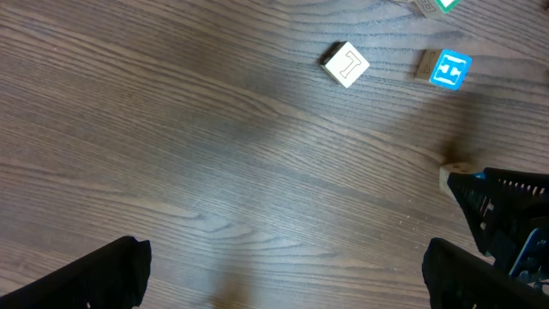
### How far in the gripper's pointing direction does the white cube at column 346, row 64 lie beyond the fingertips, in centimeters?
19.3 cm

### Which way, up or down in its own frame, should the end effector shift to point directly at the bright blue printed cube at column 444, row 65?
Up

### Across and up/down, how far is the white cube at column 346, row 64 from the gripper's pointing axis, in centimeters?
6.4 cm right / 3.4 cm up

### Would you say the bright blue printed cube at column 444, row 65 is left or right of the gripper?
Right

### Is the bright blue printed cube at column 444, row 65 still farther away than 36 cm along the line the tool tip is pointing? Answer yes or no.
No

